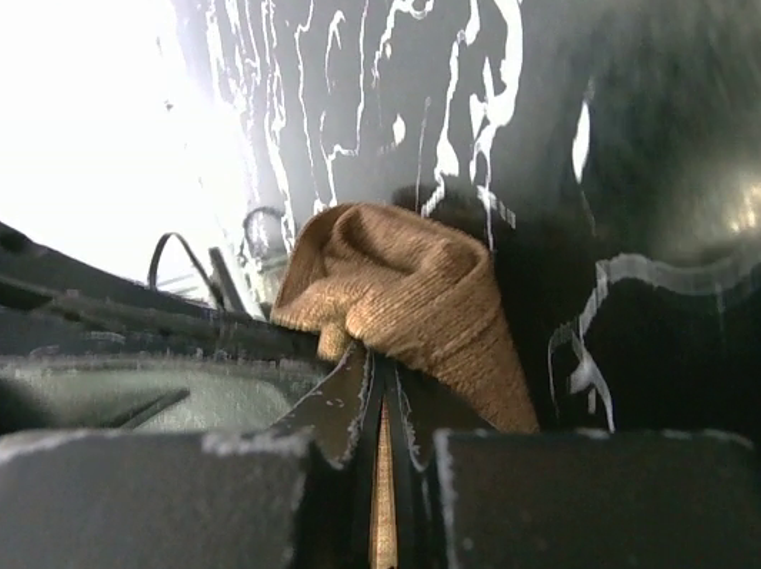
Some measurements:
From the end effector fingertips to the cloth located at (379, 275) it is 4 cm.
